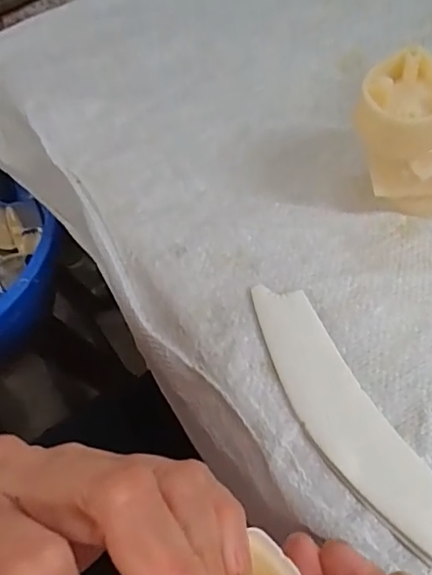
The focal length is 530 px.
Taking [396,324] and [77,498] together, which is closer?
[77,498]

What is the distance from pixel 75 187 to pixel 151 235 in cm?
7.1

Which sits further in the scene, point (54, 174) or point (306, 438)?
point (54, 174)

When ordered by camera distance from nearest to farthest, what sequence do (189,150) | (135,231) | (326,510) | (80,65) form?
(326,510), (135,231), (189,150), (80,65)

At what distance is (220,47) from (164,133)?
0.083 metres

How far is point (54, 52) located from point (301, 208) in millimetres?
241

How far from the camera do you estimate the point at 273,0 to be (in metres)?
0.423

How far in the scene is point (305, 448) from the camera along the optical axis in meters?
0.250

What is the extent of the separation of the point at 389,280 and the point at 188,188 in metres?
0.140

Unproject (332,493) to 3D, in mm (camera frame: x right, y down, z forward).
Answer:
(55, 96, 237)

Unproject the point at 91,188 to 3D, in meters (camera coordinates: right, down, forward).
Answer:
(-0.077, -0.062, 0.359)

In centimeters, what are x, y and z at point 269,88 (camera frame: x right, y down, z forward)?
(3.9, -13.9, 37.7)

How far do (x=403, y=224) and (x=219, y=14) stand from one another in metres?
0.236

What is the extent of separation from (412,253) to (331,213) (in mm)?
54

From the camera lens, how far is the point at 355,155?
13.11 inches

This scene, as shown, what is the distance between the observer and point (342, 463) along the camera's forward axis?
0.241 meters

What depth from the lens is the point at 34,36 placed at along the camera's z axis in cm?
43.9

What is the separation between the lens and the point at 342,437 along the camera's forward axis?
0.247m

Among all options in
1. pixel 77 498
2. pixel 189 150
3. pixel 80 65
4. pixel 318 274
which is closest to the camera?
pixel 77 498

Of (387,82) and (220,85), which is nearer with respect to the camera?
(387,82)

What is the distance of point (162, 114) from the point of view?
0.381 meters

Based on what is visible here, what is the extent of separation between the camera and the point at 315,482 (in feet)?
0.795

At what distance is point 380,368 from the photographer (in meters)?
0.261
